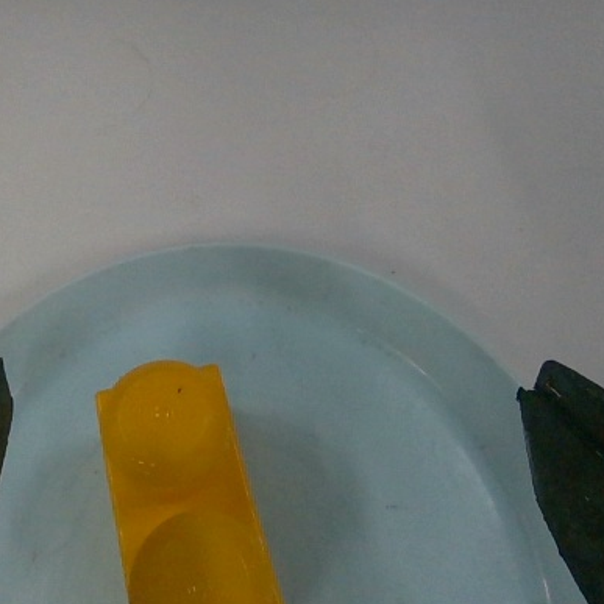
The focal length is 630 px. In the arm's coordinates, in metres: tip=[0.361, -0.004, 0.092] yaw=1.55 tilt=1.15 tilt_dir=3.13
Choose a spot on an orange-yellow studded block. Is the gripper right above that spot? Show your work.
Orange-yellow studded block: pixel (183, 487)
Going straight down, the gripper lands at: (260, 478)
Error right in the picture ≈ -0.016 m
Error up in the picture ≈ -0.004 m
Picture right, in the arm's axes = (cos(yaw), sin(yaw)) = (cos(1.55), sin(1.55)) = (0.021, 1.000)
Picture up, in the arm's axes = (-sin(yaw), cos(yaw)) = (-1.000, 0.021)
Move = error right · picture right + error up · picture up = -0.016 · (0.021, 1.000) + (-0.004) · (-1.000, 0.021) = (0.004, -0.016) m
Target = tip + move = (0.361, -0.004) + (0.004, -0.016) = (0.365, -0.020) m
Distance to move = √(0.004² + (-0.016)²) = 0.016 m
Lined up (within 0.02 m)? 0.016 < 0.02, so yes
